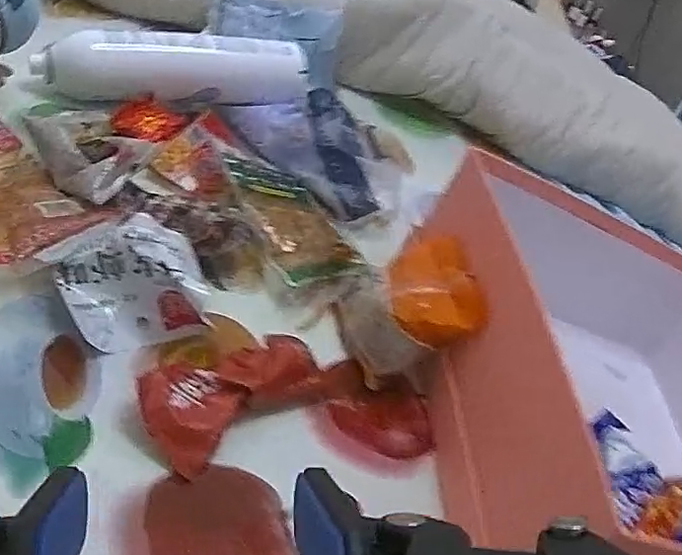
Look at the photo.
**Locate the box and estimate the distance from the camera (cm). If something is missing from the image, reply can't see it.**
[508, 402], 42 centimeters

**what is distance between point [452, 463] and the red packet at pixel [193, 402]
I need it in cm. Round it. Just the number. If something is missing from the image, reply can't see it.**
17

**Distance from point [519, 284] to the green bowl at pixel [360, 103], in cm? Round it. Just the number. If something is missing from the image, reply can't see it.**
can't see it

